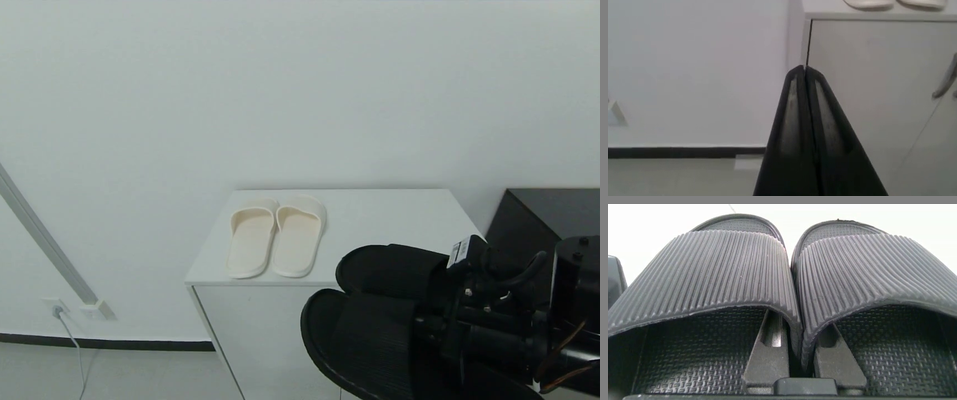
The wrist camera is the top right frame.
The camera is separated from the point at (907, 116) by 16.3 inches.
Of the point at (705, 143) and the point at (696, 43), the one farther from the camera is the point at (705, 143).
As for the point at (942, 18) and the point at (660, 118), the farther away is the point at (660, 118).
